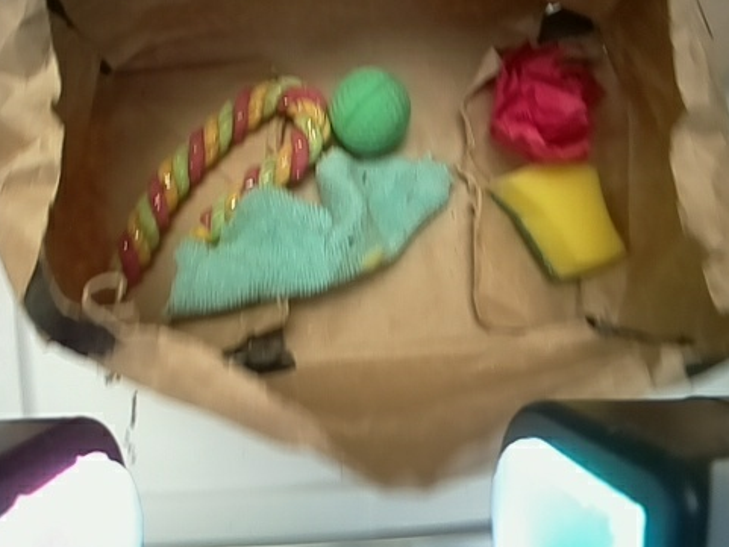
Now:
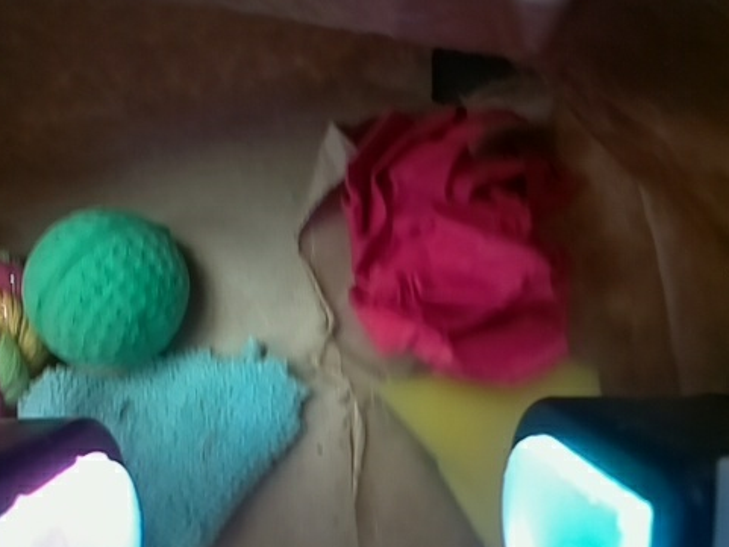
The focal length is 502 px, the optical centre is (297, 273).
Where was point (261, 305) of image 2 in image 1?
[433, 136]
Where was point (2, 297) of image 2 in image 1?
[316, 107]
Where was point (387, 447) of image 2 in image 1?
[489, 213]
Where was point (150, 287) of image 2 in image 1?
[399, 112]
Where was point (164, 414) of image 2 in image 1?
[385, 180]
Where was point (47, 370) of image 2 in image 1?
[332, 149]
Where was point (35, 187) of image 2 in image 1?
[310, 49]
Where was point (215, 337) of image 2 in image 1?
[407, 148]
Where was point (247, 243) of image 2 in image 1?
[429, 102]
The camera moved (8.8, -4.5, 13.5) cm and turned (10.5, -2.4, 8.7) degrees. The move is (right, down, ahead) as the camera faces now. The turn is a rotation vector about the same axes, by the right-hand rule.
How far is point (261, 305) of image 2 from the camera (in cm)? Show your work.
Same point in image 1: (433, 136)
Lens distortion: small
With the camera's turn undone = (433, 136) rotated by (-10.5, 2.4, -8.7) degrees = (436, 210)
Parallax in x = 436 - 261 = 175 px
Pixels from centre = 436 - 297 = 139 px
Depth = (focal length * move right - pixels from centre * move ahead) / parallax = (502 * 8.8 - 139 * 13.5) / 175 = (4417.6 - 1876.5) / 175 = 2541.1 / 175 = 14.5 cm
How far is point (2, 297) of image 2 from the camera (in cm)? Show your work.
Same point in image 1: (316, 107)
Lens distortion: too large to triangulate
Estimated depth: about 13.0 cm
